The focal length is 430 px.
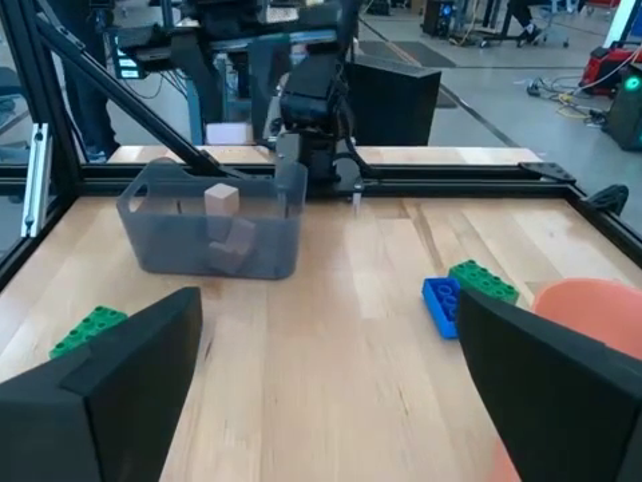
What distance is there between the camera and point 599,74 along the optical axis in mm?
3725

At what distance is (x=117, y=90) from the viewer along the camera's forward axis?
1.694 feet

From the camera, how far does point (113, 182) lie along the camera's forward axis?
597 mm

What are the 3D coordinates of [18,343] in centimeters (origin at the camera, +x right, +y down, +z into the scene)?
(-27.5, 9.3, 36.8)

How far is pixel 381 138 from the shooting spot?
239.1 centimetres

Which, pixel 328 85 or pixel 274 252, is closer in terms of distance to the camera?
pixel 274 252

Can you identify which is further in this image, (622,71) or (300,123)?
(622,71)

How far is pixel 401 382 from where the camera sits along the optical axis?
36.5cm

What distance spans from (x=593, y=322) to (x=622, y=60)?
4.271m

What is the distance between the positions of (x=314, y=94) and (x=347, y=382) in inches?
13.81

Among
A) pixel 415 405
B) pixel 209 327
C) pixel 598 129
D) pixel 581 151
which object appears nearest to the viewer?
pixel 415 405

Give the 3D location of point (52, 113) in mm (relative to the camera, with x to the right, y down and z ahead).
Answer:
(-348, -166, 529)

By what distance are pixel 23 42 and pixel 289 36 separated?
34.9 cm

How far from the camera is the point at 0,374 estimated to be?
340 mm

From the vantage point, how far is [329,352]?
0.387 meters

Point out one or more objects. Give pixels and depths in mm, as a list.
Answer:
- tray (170,238): 430 mm

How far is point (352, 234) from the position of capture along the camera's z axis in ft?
1.781

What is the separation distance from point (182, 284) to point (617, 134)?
11.741 feet
